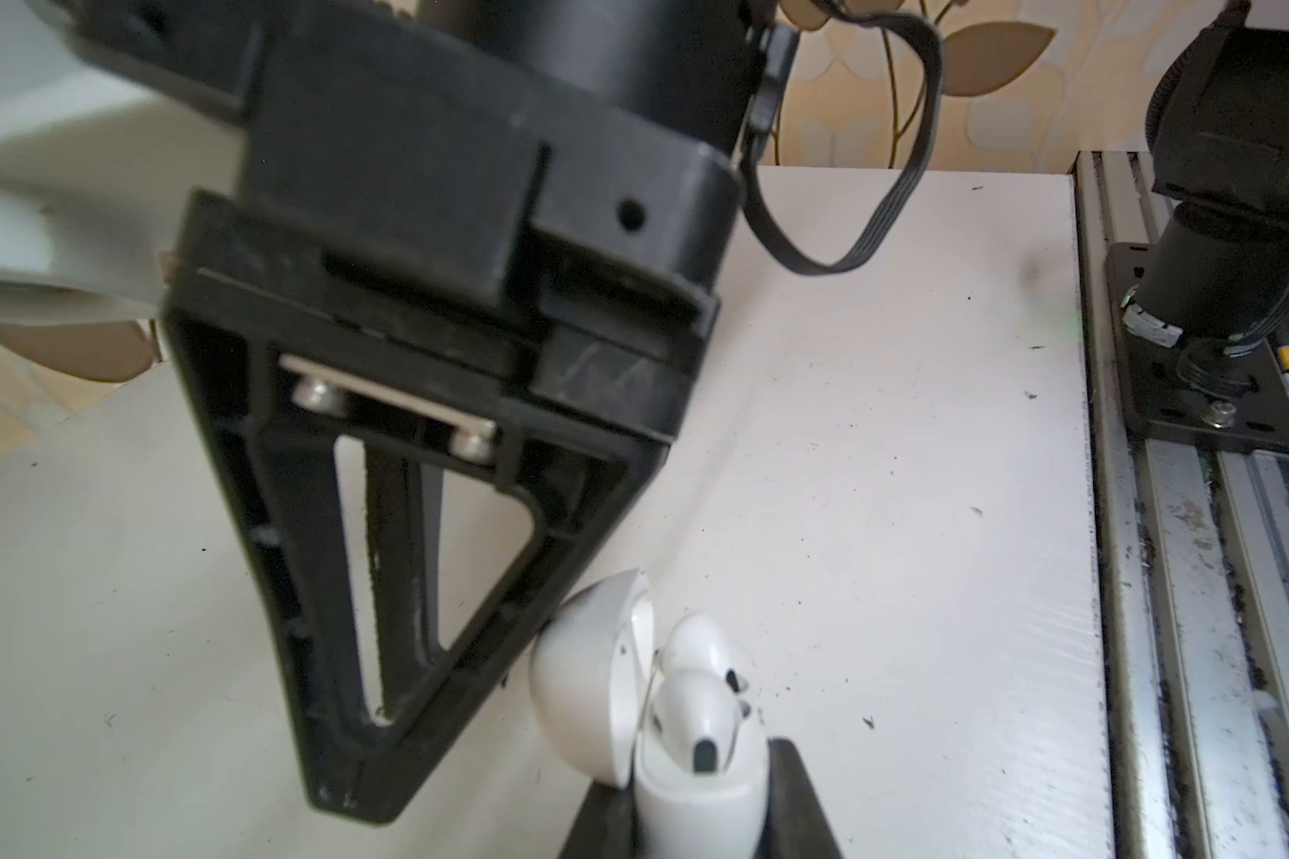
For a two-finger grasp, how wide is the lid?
~1.9 cm.
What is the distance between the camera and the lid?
~8.2 cm.
